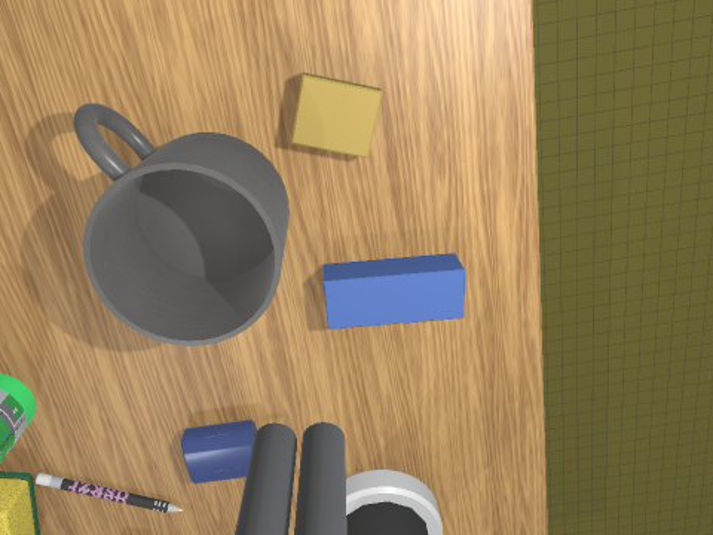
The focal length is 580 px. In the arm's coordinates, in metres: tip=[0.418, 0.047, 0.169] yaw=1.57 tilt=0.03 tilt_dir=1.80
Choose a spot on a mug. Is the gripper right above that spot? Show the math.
Mug: pixel (183, 232)
Spot straight below the gripper: (311, 175)
Gap right in the image ≈ -0.078 m
Gap up in the image ≈ -0.031 m
Image right, in the arm's axes = (cos(yaw), sin(yaw)) = (cos(1.57), sin(1.57)) = (0.001, 1.000)
Image up, in the arm's axes = (-sin(yaw), cos(yaw)) = (-1.000, 0.001)
Move = gap right · image right + gap up · image up = -0.078 · (0.001, 1.000) + (-0.031) · (-1.000, 0.001) = (0.031, -0.078) m
New position = tip + move = (0.418, 0.047) + (0.031, -0.078) = (0.449, -0.031) m
Distance to move = √(0.031² + (-0.078)²) = 0.084 m
Lined up (within 0.02 m)? 0.084 ≥ 0.02, so no
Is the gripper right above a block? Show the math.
Block: pixel (336, 115)
Spot straight below the gripper: (311, 175)
Gap right in the image ≈ 0.015 m
Gap up in the image ≈ 0.036 m
Image right, in the arm's axes = (cos(yaw), sin(yaw)) = (cos(1.57), sin(1.57)) = (0.001, 1.000)
Image up, in the arm's axes = (-sin(yaw), cos(yaw)) = (-1.000, 0.001)
Move = gap right · image right + gap up · image up = 0.015 · (0.001, 1.000) + 0.036 · (-1.000, 0.001) = (-0.036, 0.015) m
New position = tip + move = (0.418, 0.047) + (-0.036, 0.015) = (0.382, 0.062) m
Distance to move = √((-0.036)² + 0.015²) = 0.039 m
Lined up (within 0.02 m)? 0.039 ≥ 0.02, so no
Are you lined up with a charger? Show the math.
Charger: pixel (219, 451)
Spot straight below the gripper: (311, 175)
Gap right in the image ≈ -0.069 m
Gap up in the image ≈ -0.179 m
Image right, in the arm's axes = (cos(yaw), sin(yaw)) = (cos(1.57), sin(1.57)) = (0.001, 1.000)
Image up, in the arm's axes = (-sin(yaw), cos(yaw)) = (-1.000, 0.001)
Move = gap right · image right + gap up · image up = -0.069 · (0.001, 1.000) + (-0.179) · (-1.000, 0.001) = (0.179, -0.069) m
New position = tip + move = (0.418, 0.047) + (0.179, -0.069) = (0.597, -0.022) m
Distance to move = √(0.179² + (-0.069)²) = 0.192 m
Lined up (within 0.02 m)? 0.192 ≥ 0.02, so no
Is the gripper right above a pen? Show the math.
Pen: pixel (104, 492)
Spot straight below the gripper: (311, 175)
Gap right in the image ≈ -0.159 m
Gap up in the image ≈ -0.225 m
Image right, in the arm's axes = (cos(yaw), sin(yaw)) = (cos(1.57), sin(1.57)) = (0.001, 1.000)
Image up, in the arm's axes = (-sin(yaw), cos(yaw)) = (-1.000, 0.001)
Move = gap right · image right + gap up · image up = -0.159 · (0.001, 1.000) + (-0.225) · (-1.000, 0.001) = (0.225, -0.159) m
New position = tip + move = (0.418, 0.047) + (0.225, -0.159) = (0.643, -0.112) m
Distance to move = √(0.225² + (-0.159)²) = 0.276 m
Lined up (within 0.02 m)? 0.276 ≥ 0.02, so no
